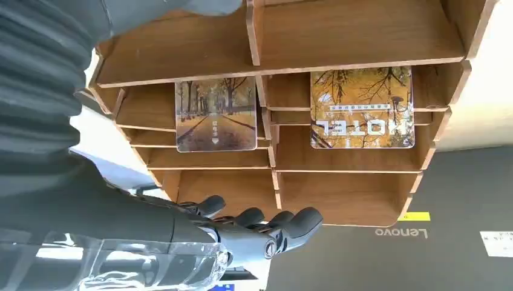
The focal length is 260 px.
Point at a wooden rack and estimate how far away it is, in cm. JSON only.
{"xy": [284, 39], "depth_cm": 14.8}
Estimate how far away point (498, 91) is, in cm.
27.1
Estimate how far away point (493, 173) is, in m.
0.355
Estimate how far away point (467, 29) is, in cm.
12.3
